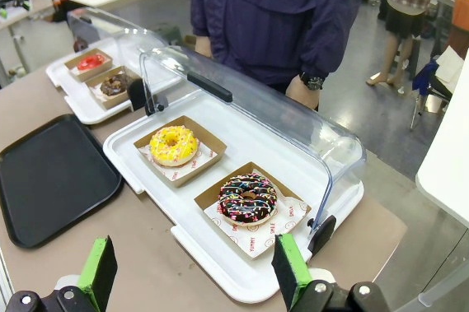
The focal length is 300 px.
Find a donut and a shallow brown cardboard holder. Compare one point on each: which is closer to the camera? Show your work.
Donut: at (248, 196), depth ~ 45.9 cm
Shallow brown cardboard holder: at (206, 137), depth ~ 59.5 cm
Comparison: 45.9 < 59.5
Answer: donut
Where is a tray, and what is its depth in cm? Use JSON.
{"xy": [53, 175], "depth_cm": 57.6}
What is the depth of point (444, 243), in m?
1.194
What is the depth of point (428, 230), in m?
1.271
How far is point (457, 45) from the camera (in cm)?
183.8
